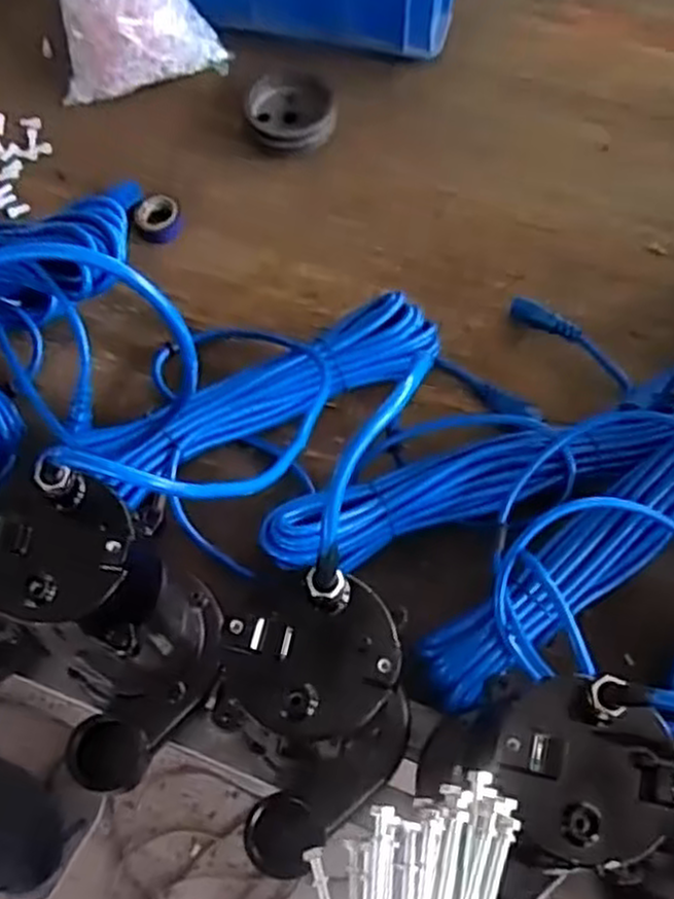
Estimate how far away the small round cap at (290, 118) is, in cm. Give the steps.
Endpoints: (243, 114), (337, 114)
Physical size ≈ 9.3 cm
Size in pixels = 337 - 243 = 94 px
Focal length ≈ 790 px
Depth = focal length × physical size / size in pixels = 790 × 9.3 / 94 = 78.2 cm
